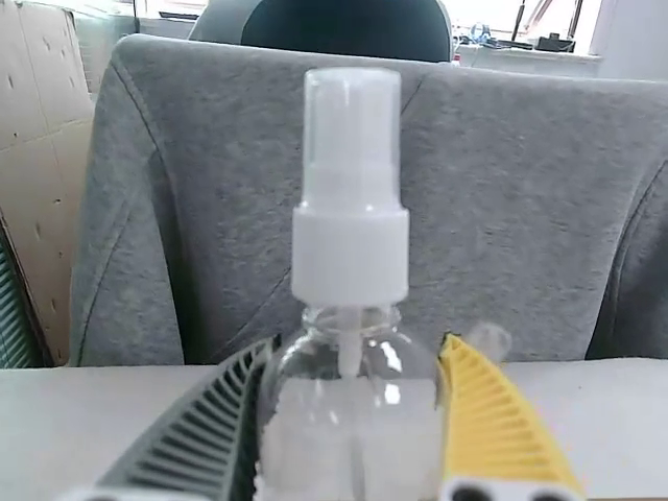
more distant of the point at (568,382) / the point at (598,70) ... point at (598,70)
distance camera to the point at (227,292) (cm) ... 31.5
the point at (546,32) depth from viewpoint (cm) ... 249.8
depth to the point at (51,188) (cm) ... 94.4
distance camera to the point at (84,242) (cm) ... 28.9
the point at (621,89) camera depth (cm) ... 29.7
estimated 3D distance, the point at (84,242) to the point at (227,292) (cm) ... 9.1
